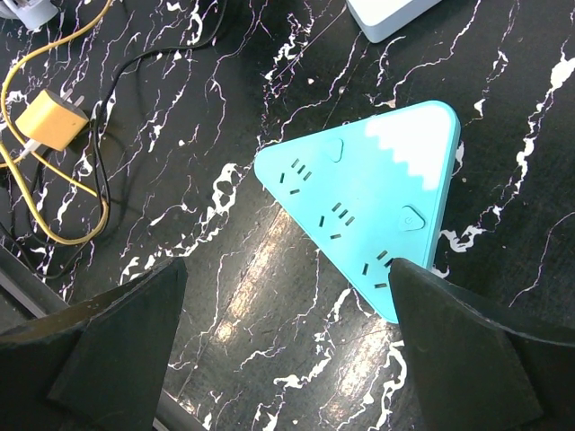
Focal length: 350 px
1. Destination is the plug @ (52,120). Moving the teal triangular socket block @ (362,184) there: closer to the camera or farther from the camera?
farther
2. With the gripper camera fixed, should the plug be shifted right or left to centre it horizontally?
right
3. is the robot hand on the right or left of the teal triangular socket block @ (362,184) in this shot?
left
